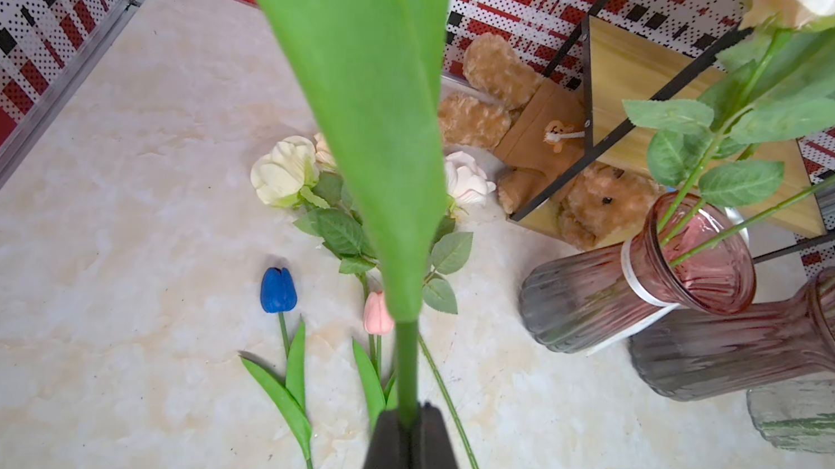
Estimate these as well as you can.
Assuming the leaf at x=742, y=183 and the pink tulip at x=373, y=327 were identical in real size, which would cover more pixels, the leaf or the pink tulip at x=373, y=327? the leaf
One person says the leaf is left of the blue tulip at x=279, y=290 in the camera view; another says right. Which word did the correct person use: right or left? right
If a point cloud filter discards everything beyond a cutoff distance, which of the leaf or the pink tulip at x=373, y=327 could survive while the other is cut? the leaf
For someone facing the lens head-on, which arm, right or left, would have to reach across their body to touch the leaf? right
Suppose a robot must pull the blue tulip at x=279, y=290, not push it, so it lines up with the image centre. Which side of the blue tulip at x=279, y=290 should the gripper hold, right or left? right
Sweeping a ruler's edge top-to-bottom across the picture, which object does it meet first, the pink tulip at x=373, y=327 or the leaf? the leaf
